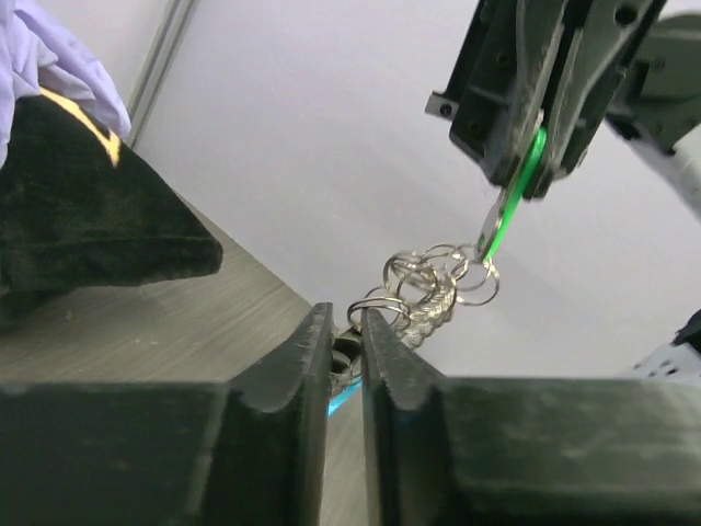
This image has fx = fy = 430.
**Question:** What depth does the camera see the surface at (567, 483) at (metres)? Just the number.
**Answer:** 0.030

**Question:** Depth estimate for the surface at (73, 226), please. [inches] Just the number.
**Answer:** 13.5

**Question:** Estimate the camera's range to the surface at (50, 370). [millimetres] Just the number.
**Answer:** 390

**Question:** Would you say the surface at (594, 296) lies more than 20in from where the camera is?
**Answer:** Yes

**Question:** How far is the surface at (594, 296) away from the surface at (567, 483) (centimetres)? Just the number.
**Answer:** 71.5

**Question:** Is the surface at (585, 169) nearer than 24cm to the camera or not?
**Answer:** No

